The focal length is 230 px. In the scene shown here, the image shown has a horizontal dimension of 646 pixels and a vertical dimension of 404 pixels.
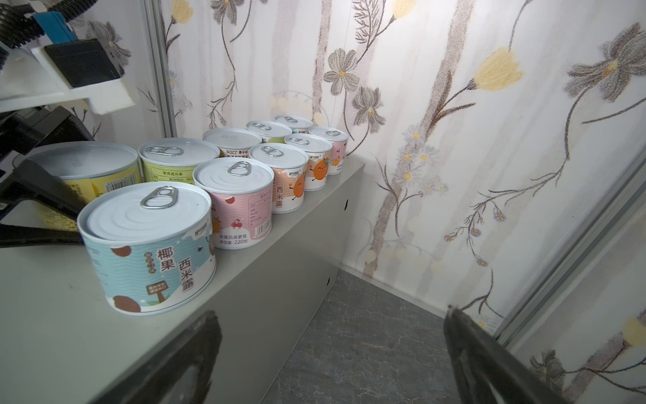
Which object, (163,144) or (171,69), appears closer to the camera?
(163,144)

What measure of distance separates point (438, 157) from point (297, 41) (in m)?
0.44

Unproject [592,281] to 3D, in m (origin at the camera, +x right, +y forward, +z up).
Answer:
(0.509, 0.444, -0.161)

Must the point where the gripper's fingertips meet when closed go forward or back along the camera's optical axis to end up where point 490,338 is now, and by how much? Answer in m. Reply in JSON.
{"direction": "back", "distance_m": 0.019}

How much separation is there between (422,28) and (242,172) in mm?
475

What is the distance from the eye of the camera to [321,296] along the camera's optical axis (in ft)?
1.85

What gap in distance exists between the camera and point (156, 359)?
6.7 cm

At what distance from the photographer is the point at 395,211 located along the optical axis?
0.64m

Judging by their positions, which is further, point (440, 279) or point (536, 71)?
point (440, 279)

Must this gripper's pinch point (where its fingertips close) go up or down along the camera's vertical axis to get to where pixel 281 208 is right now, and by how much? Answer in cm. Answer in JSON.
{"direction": "up", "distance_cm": 3.3}

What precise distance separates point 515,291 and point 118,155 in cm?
81.9

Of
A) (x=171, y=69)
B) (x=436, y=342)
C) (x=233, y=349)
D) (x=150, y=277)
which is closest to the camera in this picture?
(x=150, y=277)

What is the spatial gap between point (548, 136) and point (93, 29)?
109.8 cm

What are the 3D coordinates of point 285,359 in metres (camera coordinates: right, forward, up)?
(-0.093, 0.453, -0.307)

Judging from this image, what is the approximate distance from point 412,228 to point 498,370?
600mm

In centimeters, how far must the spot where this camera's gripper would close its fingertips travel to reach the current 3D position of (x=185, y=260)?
12.0

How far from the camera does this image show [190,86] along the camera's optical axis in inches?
29.39

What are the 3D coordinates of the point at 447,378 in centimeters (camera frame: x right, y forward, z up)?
(25.4, 50.3, -38.1)

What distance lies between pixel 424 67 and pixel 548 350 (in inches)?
24.84

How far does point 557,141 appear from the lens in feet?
1.49

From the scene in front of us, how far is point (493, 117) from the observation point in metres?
0.48

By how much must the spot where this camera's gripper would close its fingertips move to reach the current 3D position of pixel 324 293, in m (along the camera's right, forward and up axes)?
(-0.017, 0.495, -0.191)

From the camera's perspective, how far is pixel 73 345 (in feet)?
0.46

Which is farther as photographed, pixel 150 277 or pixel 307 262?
pixel 307 262

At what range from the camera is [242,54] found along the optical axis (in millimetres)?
645

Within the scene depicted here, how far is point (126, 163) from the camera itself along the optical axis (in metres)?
0.21

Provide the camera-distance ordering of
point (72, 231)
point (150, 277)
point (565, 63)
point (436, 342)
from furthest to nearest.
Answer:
point (436, 342) → point (565, 63) → point (72, 231) → point (150, 277)
